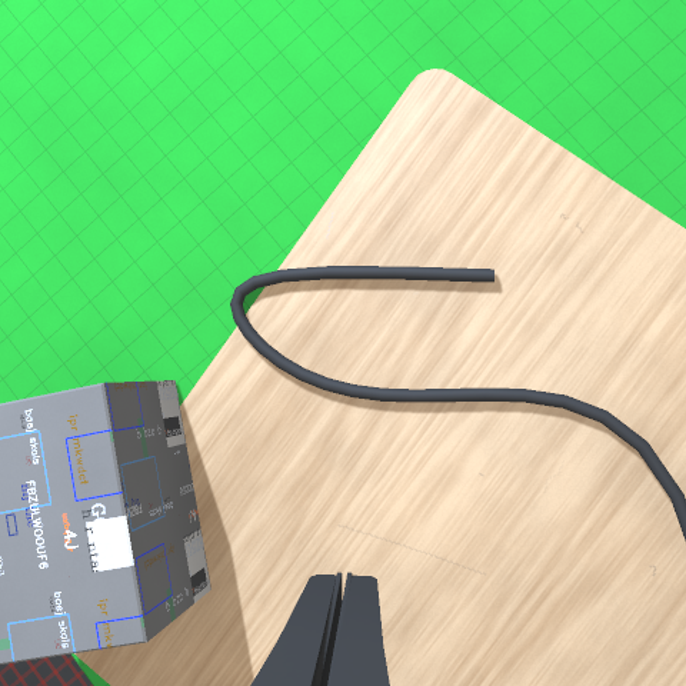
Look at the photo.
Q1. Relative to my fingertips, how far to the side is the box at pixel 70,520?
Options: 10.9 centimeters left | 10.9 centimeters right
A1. 10.9 centimeters left

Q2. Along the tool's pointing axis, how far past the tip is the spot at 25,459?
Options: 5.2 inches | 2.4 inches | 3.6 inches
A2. 5.2 inches

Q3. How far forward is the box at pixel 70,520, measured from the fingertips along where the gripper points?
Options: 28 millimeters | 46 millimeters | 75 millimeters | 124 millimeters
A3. 124 millimeters

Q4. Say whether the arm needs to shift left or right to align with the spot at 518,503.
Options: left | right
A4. right

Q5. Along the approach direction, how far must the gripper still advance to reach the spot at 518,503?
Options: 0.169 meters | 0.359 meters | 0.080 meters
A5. 0.169 meters

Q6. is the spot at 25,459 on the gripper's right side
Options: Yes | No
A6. No

